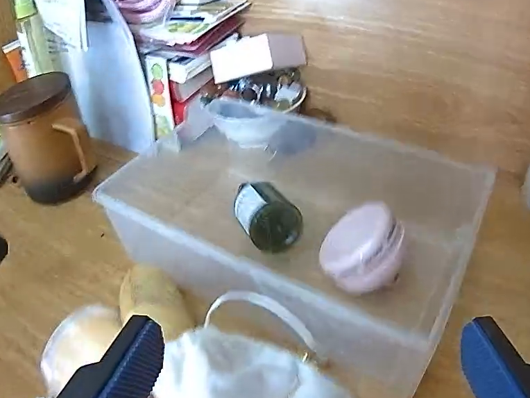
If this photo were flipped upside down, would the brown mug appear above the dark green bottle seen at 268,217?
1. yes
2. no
2
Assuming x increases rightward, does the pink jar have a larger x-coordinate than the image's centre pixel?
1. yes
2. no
1
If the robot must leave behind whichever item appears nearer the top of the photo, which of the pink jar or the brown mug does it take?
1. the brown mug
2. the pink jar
2
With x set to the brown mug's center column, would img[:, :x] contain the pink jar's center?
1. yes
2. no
2
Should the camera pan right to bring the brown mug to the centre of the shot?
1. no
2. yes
1
